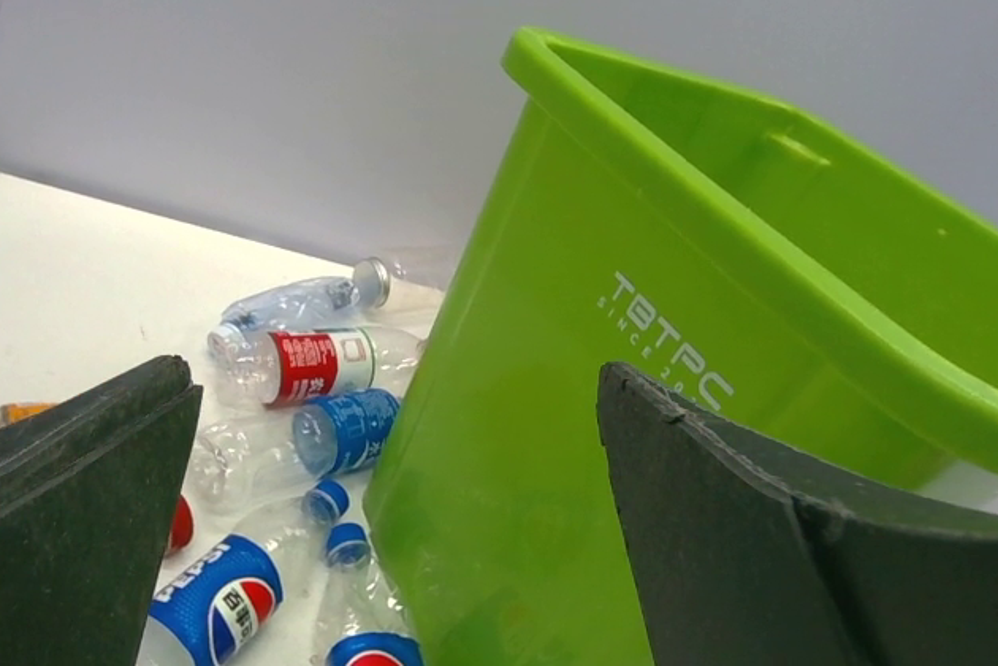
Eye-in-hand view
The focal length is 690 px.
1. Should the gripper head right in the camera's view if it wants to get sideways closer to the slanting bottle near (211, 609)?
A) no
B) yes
A)
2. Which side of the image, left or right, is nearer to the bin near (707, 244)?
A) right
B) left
A)
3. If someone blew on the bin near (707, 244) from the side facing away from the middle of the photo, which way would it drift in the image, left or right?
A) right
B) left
B)
